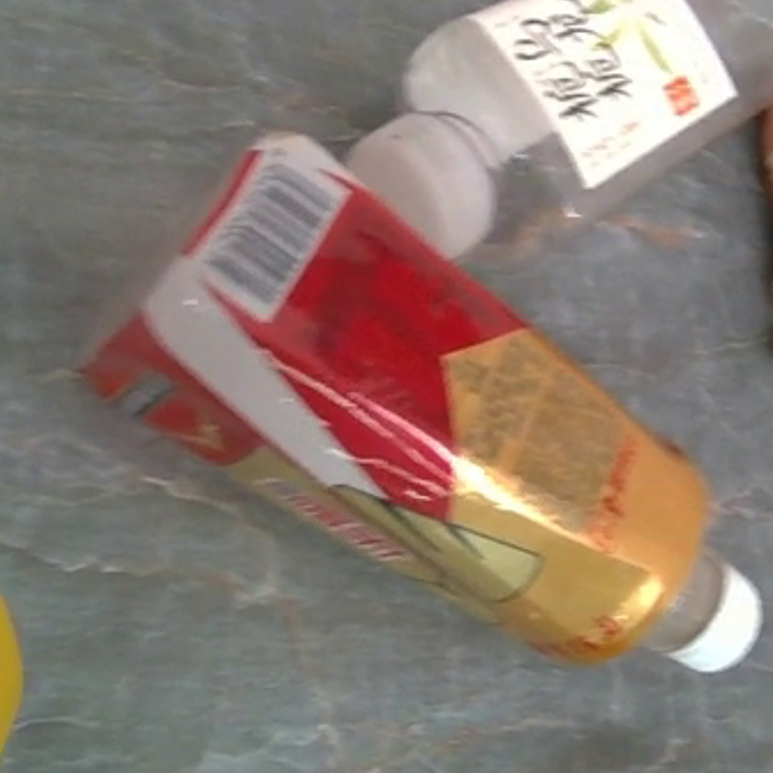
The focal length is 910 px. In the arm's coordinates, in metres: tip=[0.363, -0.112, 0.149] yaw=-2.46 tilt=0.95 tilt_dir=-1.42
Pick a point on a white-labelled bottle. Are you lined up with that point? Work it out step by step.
White-labelled bottle: pixel (554, 98)
Spot straight below the gripper: (118, 625)
Gap right in the picture ~ 0.089 m
Gap up in the picture ~ 0.137 m
Picture right, in the arm's axes = (cos(yaw), sin(yaw)) = (cos(-2.46), sin(-2.46)) = (-0.777, -0.630)
Picture up, in the arm's axes = (-sin(yaw), cos(yaw)) = (0.630, -0.777)
Move = gap right * picture right + gap up * picture up = 0.089 * (-0.777, -0.630) + 0.137 * (0.630, -0.777) = (0.017, -0.163) m
Goal = tip + move = (0.363, -0.112) + (0.017, -0.163) = (0.380, -0.275) m
Length of the move = sqrt(0.017**2 + (-0.163)**2) = 0.164 m
Lined up (within 0.02 m)? 0.164 >= 0.02, so no
